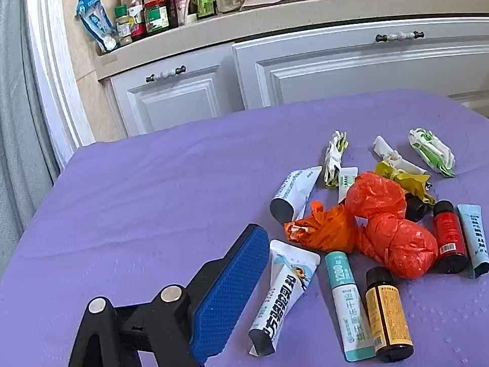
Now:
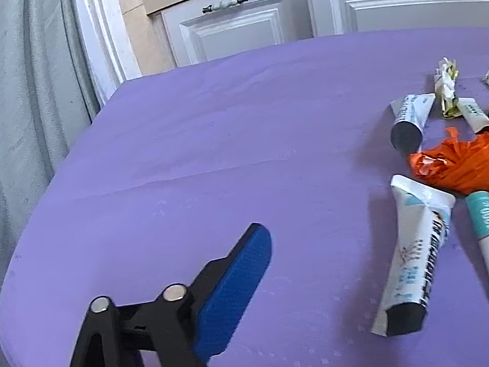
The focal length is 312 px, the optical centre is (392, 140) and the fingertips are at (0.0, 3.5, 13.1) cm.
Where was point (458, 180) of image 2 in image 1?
[320, 243]
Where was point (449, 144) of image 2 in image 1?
[313, 215]
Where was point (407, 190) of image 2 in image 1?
[279, 252]
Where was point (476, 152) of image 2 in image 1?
[330, 221]
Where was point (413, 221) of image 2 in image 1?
[275, 275]
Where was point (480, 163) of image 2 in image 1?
[334, 230]
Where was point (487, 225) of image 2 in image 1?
[337, 279]
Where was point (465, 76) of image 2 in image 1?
[355, 146]
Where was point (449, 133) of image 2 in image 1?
[313, 206]
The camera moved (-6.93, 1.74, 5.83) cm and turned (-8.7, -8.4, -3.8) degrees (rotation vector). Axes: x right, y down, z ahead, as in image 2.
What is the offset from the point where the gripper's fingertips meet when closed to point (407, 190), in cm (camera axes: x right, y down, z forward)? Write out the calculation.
Same point in image 1: (279, 252)
Lens distortion: too large to triangulate
Depth by eye: about 19.0 cm
Right of the camera = (x - centre x) * depth / focal length = (407 - 392) * 19.0 / 312 = 0.9 cm
Down from the camera = (y - centre y) * depth / focal length = (190 - 140) * 19.0 / 312 = 3.0 cm
Offset = (right, down, depth) - fingertips = (0.9, 3.0, 19.0) - (0.0, 3.5, 13.1) = (0.9, -0.5, 5.9) cm
Is that point where the fingertips would close? no
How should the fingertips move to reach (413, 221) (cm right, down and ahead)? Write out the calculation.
Same point in image 1: (275, 275)
Lens distortion: too large to triangulate
Depth by eye: about 15.8 cm
Right of the camera = (x - centre x) * depth / focal length = (413 - 392) * 15.8 / 312 = 1.1 cm
Down from the camera = (y - centre y) * depth / focal length = (221 - 140) * 15.8 / 312 = 4.1 cm
Offset = (right, down, depth) - fingertips = (1.1, 4.1, 15.8) - (0.0, 3.5, 13.1) = (1.1, 0.6, 2.7) cm
Is that point where the fingertips would close? no
